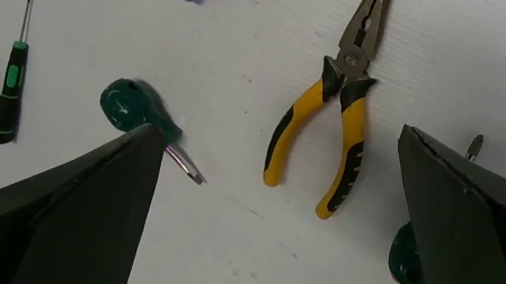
**When the green stubby screwdriver at pixel (135, 108) is spotted after the black screwdriver at pixel (8, 80) during a straight side-to-side glance across the photo, toward which side, left or right, is the glance moving?**
right

**For a narrow frame that holds only half the photo, left or right, which half should go in so the green stubby screwdriver at pixel (135, 108) is included?**
left

**Would a gripper starting at the left edge of the image have less or more risk of hitting the black screwdriver at pixel (8, 80) than one at the right edge?**
more

